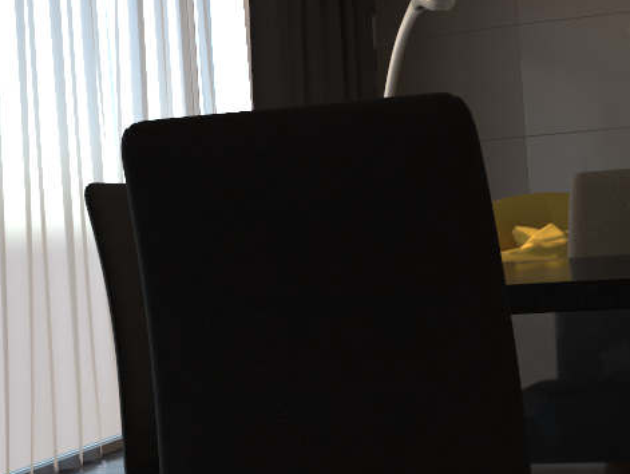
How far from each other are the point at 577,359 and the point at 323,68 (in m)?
4.93

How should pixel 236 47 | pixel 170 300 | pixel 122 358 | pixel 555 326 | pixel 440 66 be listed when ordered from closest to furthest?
pixel 170 300 < pixel 555 326 < pixel 122 358 < pixel 236 47 < pixel 440 66

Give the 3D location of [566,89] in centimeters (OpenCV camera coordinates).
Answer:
(151, -90, 704)

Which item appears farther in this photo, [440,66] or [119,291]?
[440,66]

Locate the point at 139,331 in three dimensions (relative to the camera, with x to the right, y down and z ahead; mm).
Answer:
(-296, 164, 2191)

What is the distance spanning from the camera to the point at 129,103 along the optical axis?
18.3 ft

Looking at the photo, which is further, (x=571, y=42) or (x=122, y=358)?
(x=571, y=42)

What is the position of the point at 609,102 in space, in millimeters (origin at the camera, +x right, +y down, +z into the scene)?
(1751, -812, 6927)

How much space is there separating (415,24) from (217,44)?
1.65m

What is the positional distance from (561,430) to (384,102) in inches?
40.4

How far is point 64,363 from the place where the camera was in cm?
500

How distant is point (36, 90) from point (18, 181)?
1.27 ft

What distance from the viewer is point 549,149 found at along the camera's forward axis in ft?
23.3

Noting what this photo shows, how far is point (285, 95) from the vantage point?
6.17 metres

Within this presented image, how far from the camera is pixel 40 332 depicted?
4862 millimetres

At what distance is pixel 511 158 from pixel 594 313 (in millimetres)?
5375

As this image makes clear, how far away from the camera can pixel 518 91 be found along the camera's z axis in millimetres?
7184

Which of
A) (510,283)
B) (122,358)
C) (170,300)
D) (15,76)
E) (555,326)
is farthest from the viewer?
(15,76)

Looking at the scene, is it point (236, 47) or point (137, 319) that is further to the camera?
point (236, 47)

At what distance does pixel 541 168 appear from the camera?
7.13 metres

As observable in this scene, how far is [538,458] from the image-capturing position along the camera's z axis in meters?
1.99

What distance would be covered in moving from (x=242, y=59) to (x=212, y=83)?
73 cm

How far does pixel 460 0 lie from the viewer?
7395 mm
